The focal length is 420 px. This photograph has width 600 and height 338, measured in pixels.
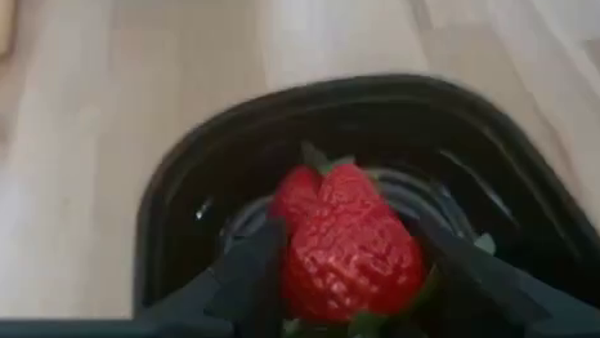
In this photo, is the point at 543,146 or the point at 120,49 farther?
the point at 120,49

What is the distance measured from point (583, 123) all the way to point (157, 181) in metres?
0.220

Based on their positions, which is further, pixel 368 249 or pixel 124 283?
pixel 124 283

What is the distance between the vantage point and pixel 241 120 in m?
0.171

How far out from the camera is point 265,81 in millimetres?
241

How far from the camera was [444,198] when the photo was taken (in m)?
0.187

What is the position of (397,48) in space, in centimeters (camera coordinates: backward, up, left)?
(-25.2, 7.3, -5.9)

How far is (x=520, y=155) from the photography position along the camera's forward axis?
0.506 feet

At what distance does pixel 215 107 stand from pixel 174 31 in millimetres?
68

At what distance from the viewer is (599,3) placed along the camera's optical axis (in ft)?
0.879

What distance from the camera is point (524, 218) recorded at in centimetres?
15.7

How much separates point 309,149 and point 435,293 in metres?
0.106

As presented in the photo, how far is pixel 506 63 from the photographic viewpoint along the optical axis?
243mm

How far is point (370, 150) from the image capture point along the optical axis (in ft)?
0.627

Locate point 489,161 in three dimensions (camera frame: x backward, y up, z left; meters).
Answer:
(-0.168, 0.003, -0.077)

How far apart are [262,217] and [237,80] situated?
0.092 metres

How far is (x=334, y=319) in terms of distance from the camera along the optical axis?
8.5 centimetres

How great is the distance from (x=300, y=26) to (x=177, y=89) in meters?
0.086

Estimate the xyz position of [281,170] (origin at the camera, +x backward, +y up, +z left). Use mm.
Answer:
(-187, -1, 8)

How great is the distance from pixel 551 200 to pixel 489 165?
29 millimetres

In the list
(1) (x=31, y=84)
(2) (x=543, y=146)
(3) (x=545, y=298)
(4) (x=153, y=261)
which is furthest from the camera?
(1) (x=31, y=84)

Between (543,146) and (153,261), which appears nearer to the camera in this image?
(153,261)

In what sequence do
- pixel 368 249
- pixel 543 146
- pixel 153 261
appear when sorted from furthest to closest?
1. pixel 543 146
2. pixel 153 261
3. pixel 368 249
